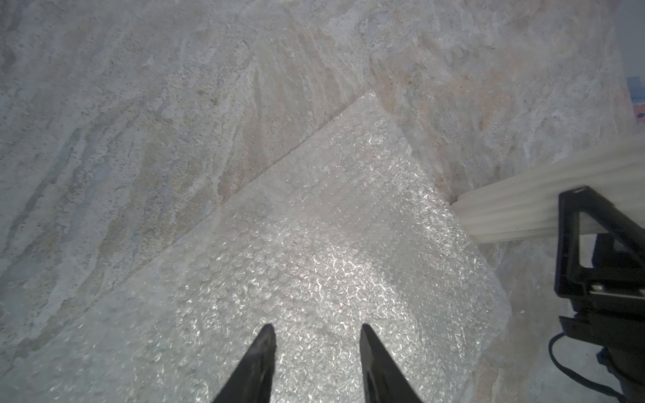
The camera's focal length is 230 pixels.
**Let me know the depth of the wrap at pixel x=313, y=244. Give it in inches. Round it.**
9 inches

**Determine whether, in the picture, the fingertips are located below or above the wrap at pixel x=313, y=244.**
below

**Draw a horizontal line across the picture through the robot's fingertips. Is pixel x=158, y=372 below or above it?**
below

